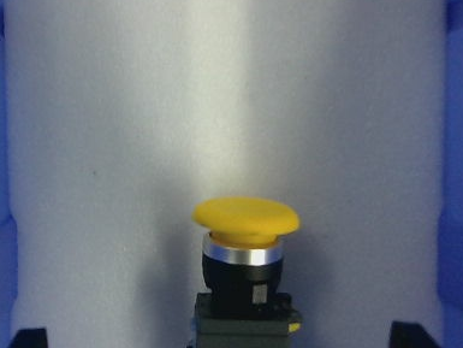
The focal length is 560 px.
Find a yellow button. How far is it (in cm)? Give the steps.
Position in the image: (242, 222)
Opposite edges: (199, 223), (300, 223)
Size in the image = 300 - 199 = 101 px
Actual size ~ 3.8 cm
Distance from the camera = focal length * actual size / size in the image = 560 * 3.8 / 101 = 21.1 cm
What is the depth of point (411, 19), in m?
0.221
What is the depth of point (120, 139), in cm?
22.4
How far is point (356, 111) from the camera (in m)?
0.224
